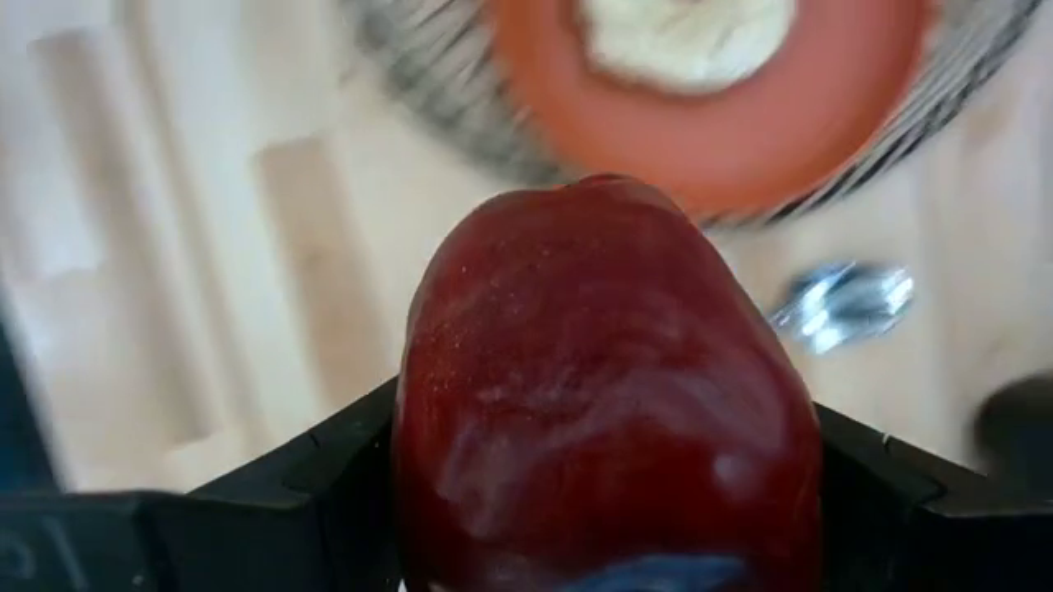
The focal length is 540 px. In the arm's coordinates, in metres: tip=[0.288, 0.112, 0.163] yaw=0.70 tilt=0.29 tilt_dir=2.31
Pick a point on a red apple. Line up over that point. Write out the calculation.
Red apple: pixel (609, 379)
Where the gripper would land: (583, 388)
Gap right in the picture ≈ -0.001 m
Gap up in the picture ≈ 0.011 m
Picture right, in the arm's axes = (cos(yaw), sin(yaw)) = (cos(0.70), sin(0.70)) = (0.765, 0.644)
Picture up, in the arm's axes = (-sin(yaw), cos(yaw)) = (-0.644, 0.765)
Move = gap right × picture right + gap up × picture up = -0.001 × (0.765, 0.644) + 0.011 × (-0.644, 0.765) = (-0.008, 0.008) m
Target = tip + move = (0.288, 0.112) + (-0.008, 0.008) = (0.280, 0.120) m
Distance to move = √((-0.008)² + 0.008²) = 0.011 m
Lined up before the move (within 0.02 m)? 0.011 < 0.02, so yes
